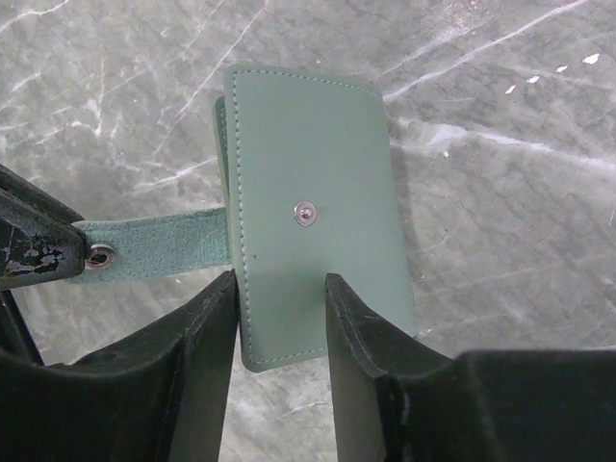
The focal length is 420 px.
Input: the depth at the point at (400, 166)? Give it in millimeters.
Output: 186
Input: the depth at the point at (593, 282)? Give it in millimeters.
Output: 161
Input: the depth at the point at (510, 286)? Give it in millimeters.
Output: 171
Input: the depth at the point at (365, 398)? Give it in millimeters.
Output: 62
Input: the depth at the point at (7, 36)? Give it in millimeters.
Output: 273
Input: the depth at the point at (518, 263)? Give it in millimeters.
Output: 170
